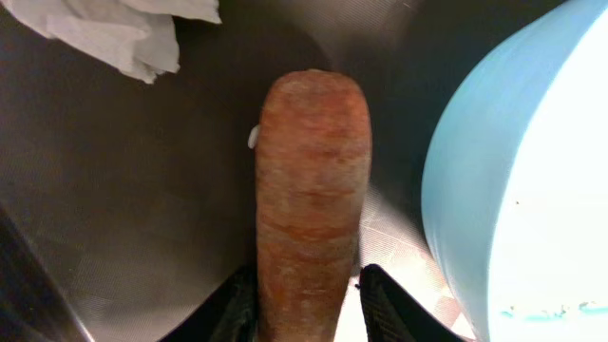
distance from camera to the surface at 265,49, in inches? 3.2 inches.
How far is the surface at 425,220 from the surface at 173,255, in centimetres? 7.4 centimetres.
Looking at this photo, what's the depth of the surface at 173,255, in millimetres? 89 millimetres.
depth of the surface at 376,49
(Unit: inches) 3.4 inches.
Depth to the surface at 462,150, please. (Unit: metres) 0.068 metres.
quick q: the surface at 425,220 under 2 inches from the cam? No.
